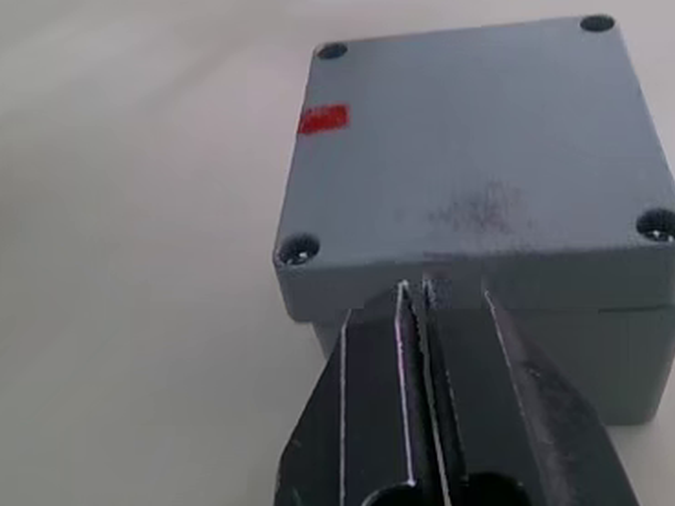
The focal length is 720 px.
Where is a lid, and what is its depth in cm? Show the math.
Location: (482, 152)
Edges: (291, 175), (664, 159)
Apparent size = sqrt((664 - 291)^2 + (175 - 159)^2) = 373 px
True size: about 6.5 cm
Depth = focal length * true size / apparent size = 720 * 6.5 / 373 = 12.5 cm
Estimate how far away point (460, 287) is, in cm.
11.2
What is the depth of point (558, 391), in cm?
7.5
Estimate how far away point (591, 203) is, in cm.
11.7
